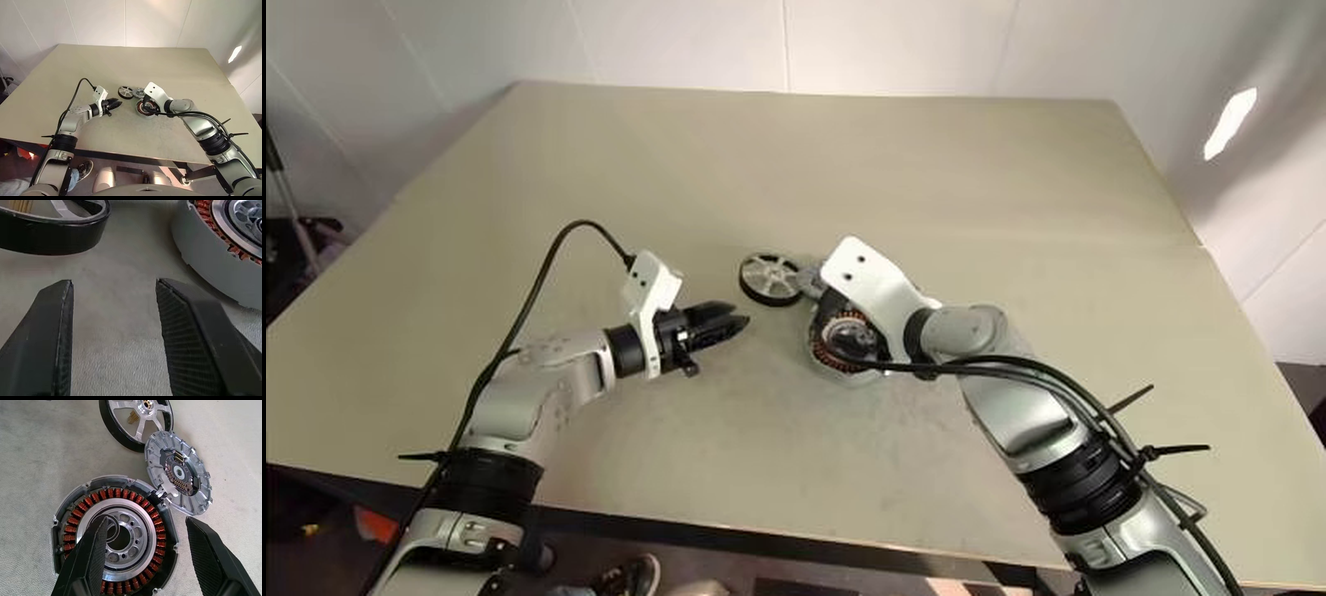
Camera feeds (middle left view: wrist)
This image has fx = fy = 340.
### Along the viewing direction, how far away is the surface at [236, 237]? A rough figure will do.
The distance from the camera to the surface at [236, 237] comes out to 17 cm.

### How far away does the surface at [142, 211] sit from the point where this was shot? A rough figure will do.
The distance between the lens and the surface at [142, 211] is 20 cm.

### What's the z-distance of the surface at [95, 393] from the camera? A rough figure will do.
The surface at [95, 393] is at a depth of 13 cm.

